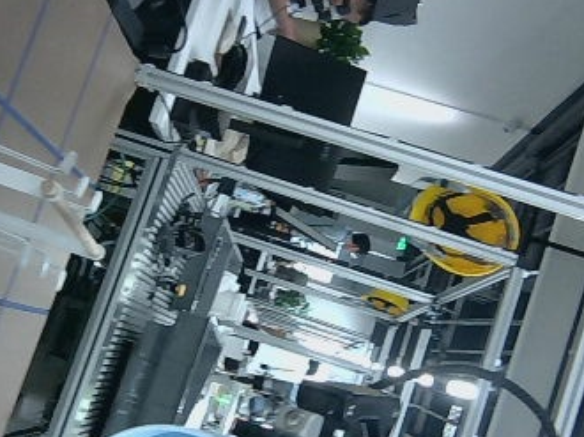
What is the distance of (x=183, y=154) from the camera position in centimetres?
215.1

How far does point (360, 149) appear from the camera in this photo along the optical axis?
4.926 feet

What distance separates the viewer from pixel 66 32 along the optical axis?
3.746 ft

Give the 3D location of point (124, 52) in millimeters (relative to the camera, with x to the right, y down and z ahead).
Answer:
(-287, -285, 1421)

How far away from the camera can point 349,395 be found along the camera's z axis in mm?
362

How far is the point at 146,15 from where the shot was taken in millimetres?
1464

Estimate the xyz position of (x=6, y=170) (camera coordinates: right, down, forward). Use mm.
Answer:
(-274, -46, 782)

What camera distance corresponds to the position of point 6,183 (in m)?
0.781

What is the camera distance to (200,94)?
1.501 meters

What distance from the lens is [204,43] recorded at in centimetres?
232.8

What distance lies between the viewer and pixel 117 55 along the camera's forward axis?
4.545 feet

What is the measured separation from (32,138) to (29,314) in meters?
0.345

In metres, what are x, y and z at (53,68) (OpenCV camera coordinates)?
(-0.328, -0.207, 1.135)
